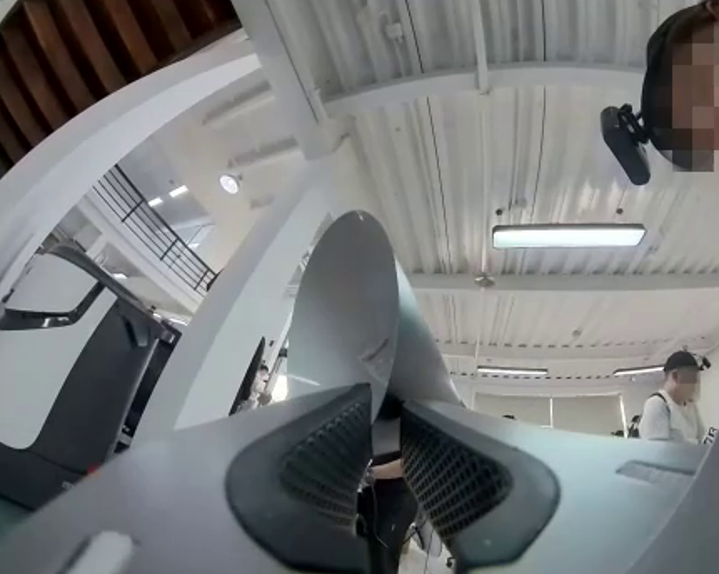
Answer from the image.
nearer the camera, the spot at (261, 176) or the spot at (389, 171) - the spot at (389, 171)
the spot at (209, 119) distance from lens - 4.05 metres
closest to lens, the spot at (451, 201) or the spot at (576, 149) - the spot at (576, 149)
